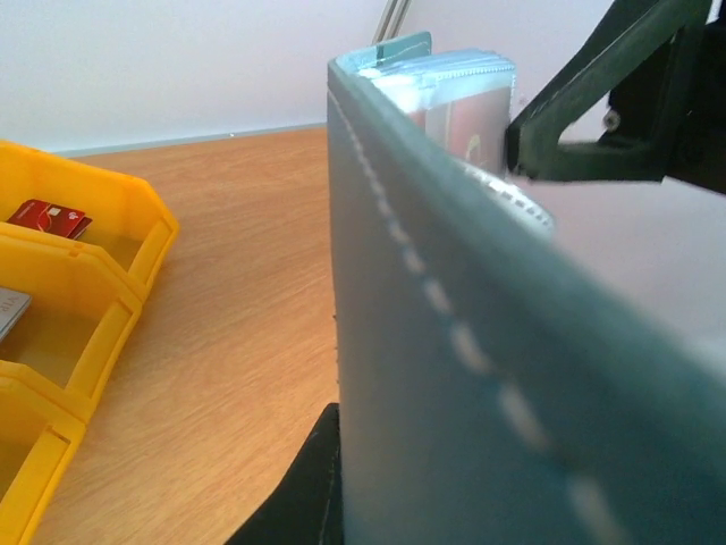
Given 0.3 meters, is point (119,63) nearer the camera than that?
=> no
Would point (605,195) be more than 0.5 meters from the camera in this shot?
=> yes
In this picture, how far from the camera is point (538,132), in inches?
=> From the lens, point (538,132) is about 4.4 inches away.
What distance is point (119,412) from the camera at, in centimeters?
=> Looking through the camera, point (119,412) is about 36.7 centimeters away.
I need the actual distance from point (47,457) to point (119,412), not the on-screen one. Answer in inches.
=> The direct distance between point (47,457) and point (119,412) works out to 2.8 inches.
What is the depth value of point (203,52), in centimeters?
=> The z-distance from the camera to point (203,52) is 62.7 centimeters.
